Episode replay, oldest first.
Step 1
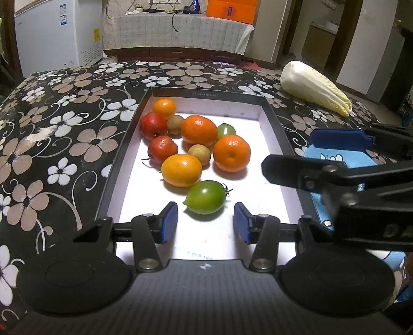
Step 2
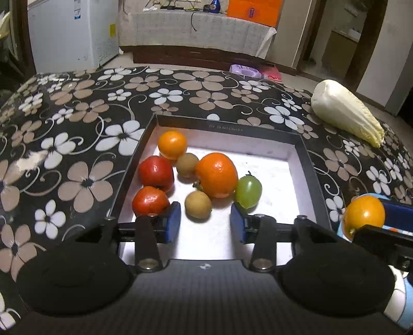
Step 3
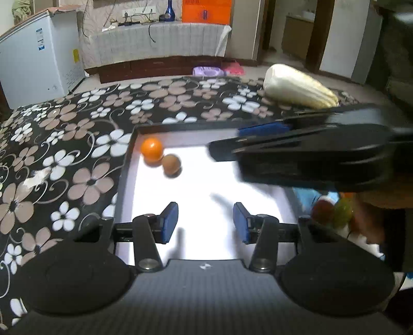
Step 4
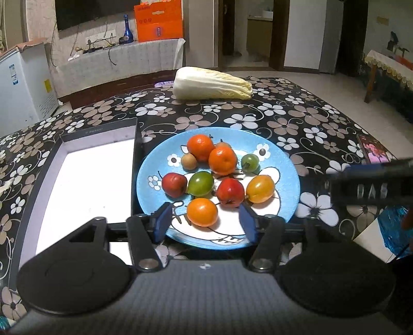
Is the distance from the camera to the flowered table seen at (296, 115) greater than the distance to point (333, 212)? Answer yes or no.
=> yes
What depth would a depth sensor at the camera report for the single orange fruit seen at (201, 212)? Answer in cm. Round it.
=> 20 cm
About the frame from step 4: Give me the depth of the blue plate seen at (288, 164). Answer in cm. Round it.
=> 25 cm
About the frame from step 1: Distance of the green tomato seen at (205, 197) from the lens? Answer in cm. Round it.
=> 16 cm
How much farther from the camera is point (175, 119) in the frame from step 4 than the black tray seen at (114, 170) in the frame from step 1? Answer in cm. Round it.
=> 26 cm
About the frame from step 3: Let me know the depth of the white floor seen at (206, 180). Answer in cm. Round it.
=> 24 cm
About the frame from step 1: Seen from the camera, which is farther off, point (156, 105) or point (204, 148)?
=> point (156, 105)
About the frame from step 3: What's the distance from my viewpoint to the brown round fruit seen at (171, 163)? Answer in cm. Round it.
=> 23 cm
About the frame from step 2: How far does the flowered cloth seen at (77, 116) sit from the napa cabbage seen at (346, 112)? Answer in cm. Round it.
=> 47 cm
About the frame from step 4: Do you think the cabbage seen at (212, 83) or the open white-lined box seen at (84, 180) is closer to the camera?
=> the open white-lined box
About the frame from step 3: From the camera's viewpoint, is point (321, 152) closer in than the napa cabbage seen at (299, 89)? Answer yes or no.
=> yes
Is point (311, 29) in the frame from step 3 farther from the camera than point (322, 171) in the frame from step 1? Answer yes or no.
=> yes
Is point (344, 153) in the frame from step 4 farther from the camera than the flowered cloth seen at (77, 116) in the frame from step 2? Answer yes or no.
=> yes
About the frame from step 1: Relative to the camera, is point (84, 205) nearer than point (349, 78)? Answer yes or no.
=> yes
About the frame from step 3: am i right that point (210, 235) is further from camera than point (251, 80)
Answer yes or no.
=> no
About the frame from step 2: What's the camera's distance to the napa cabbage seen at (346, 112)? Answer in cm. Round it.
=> 28 cm
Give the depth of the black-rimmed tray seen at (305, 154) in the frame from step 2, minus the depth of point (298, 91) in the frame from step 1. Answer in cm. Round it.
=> -18 cm
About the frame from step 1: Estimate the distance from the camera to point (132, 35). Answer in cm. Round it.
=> 133 cm
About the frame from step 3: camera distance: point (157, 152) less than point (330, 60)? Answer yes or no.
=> yes
